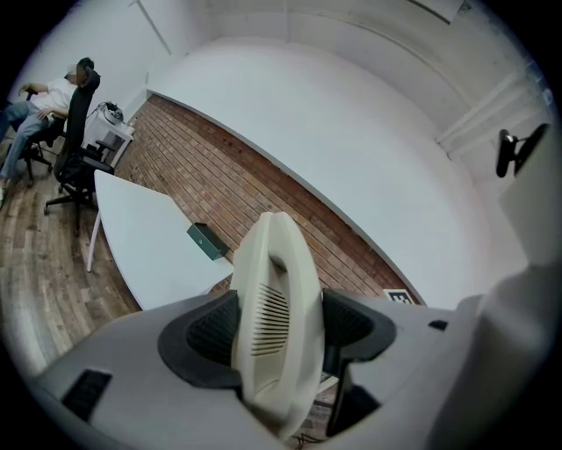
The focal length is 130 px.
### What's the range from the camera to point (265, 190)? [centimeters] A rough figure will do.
87

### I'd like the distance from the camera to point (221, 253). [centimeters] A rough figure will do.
75

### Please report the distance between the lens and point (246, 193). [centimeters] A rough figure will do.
87

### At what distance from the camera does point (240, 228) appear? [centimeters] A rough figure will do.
85

